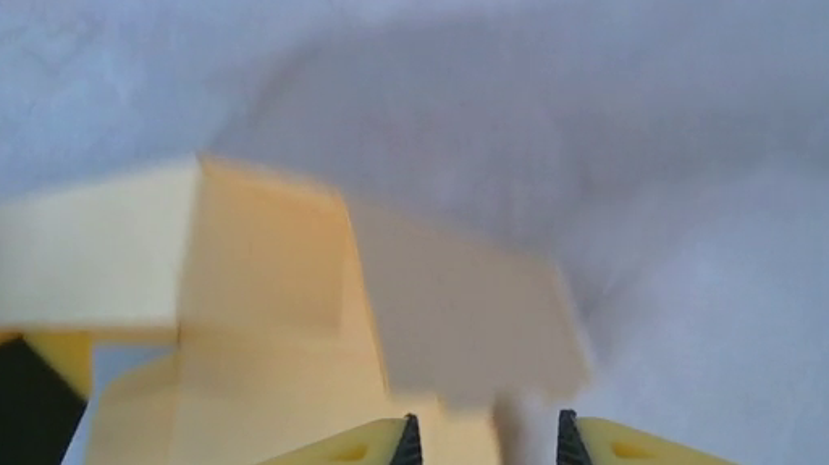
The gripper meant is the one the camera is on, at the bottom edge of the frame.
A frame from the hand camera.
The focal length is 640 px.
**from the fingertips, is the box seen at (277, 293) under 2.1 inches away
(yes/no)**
No

